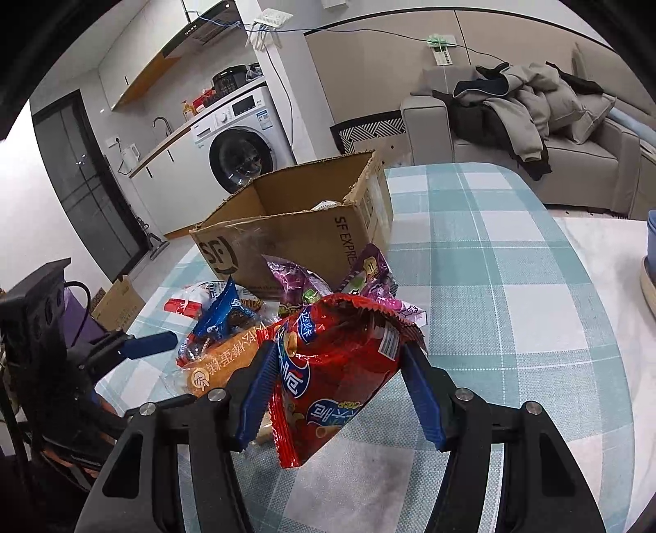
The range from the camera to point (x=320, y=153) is 1357 mm.
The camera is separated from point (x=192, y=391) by 167 mm.
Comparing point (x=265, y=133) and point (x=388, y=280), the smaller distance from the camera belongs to point (x=388, y=280).
